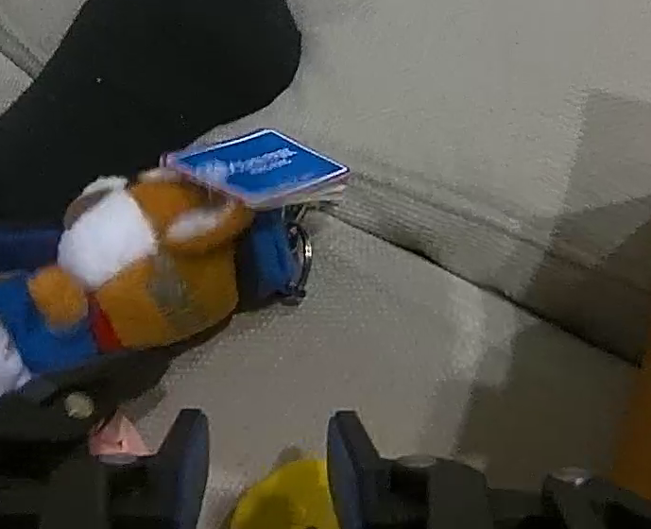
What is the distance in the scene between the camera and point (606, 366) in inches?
8.97

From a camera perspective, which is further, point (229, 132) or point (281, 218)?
point (229, 132)

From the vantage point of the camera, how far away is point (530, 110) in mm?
262

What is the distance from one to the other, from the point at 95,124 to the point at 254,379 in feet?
0.41

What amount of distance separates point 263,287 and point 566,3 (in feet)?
0.58

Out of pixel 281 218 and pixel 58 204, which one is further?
pixel 58 204

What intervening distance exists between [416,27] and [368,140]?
0.06 m

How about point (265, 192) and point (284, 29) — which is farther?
point (284, 29)

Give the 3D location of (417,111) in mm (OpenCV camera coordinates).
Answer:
(37, -60, 278)

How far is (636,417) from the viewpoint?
0.660 ft

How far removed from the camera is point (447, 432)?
231 mm

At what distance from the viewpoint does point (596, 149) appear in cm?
24.8

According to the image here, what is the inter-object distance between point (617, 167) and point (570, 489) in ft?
0.61

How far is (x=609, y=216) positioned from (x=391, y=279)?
0.08 metres

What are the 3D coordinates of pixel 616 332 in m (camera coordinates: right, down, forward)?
(0.100, 0.023, 0.232)

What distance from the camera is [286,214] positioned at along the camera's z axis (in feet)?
0.75

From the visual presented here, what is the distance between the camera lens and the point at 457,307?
24.8 cm

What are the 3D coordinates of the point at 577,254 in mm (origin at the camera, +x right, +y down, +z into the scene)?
(88, -3, 239)

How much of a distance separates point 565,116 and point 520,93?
2.1 centimetres

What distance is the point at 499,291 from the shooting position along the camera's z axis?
0.822 feet

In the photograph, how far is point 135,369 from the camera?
18.8 centimetres
